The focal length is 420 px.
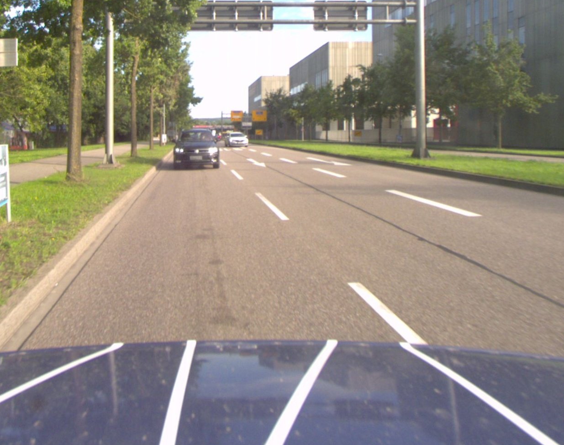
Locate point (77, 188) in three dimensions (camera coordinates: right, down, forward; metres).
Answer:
(-4.90, -0.71, 9.20)

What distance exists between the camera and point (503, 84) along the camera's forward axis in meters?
33.0

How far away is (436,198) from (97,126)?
4478 cm

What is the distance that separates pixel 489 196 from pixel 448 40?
37.8 meters

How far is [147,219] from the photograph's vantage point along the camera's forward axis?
302 inches

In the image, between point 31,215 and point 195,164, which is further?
point 195,164

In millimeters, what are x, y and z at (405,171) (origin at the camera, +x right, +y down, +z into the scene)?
(4113, -1941, 16023)

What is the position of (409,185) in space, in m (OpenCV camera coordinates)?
(3.29, -1.12, 12.50)

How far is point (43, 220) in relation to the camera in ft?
20.9

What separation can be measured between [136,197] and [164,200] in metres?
0.93

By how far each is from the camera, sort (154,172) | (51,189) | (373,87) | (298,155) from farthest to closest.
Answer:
(373,87)
(298,155)
(154,172)
(51,189)

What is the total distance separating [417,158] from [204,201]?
435 inches

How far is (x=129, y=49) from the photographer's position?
17685 mm

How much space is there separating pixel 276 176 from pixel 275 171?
5.71 ft

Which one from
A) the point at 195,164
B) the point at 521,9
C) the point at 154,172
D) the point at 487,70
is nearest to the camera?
the point at 154,172

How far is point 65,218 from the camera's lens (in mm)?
6444

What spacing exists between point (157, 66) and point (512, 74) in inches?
947

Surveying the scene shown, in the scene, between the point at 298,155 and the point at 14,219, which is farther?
the point at 298,155

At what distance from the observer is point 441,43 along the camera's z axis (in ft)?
139

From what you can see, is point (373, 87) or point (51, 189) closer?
point (51, 189)

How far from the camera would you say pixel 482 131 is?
47.2 meters

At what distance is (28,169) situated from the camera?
14155 millimetres

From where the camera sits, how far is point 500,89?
3243 centimetres
